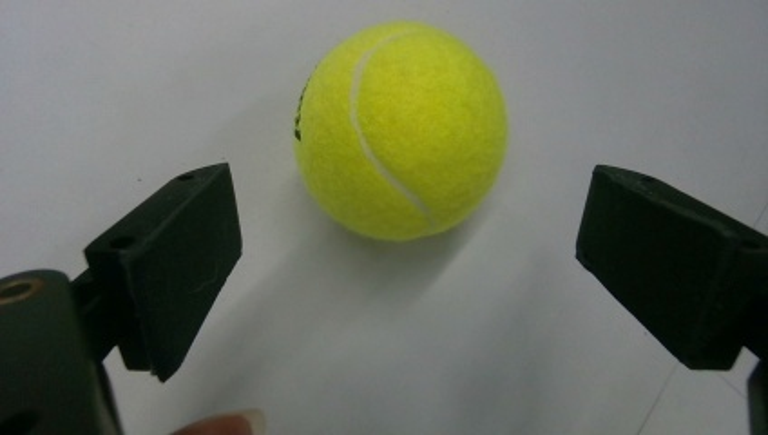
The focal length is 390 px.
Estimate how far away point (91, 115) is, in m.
0.15
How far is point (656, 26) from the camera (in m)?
0.22
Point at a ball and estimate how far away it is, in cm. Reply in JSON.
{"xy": [401, 131], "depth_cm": 9.9}
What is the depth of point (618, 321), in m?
0.15
